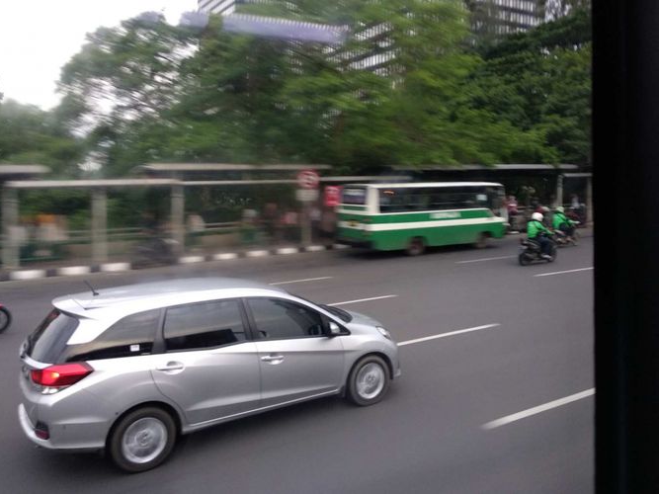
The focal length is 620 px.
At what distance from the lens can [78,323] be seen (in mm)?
3673

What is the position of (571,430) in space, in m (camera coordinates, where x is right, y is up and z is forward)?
(1.40, -1.06, 3.63)

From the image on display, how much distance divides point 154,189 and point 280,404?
252cm

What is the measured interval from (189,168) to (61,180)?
136cm

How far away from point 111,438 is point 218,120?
2.80 metres

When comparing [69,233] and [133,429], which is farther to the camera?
[69,233]

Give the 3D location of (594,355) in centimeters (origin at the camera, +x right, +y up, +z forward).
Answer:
(86, -35, 203)

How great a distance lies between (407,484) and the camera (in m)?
3.17

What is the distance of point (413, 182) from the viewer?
36.5ft

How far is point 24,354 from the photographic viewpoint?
384 centimetres

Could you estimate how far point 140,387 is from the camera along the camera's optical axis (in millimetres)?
3599

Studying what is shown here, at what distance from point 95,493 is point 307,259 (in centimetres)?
600

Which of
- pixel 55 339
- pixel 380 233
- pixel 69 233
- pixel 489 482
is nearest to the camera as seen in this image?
pixel 489 482

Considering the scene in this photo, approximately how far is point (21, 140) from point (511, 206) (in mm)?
7206

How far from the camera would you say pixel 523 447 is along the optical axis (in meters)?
3.57

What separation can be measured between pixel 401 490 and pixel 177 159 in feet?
11.5

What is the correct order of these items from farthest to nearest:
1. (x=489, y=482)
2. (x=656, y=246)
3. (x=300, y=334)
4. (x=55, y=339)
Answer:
(x=300, y=334) > (x=55, y=339) > (x=489, y=482) > (x=656, y=246)

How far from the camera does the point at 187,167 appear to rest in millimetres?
5674

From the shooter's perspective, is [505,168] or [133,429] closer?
[133,429]

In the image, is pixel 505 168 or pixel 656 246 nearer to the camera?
pixel 656 246

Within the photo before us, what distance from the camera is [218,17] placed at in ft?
11.8

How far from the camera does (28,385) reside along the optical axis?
3660 mm

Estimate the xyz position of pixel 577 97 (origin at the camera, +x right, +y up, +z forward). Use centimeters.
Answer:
(95, 57, 240)
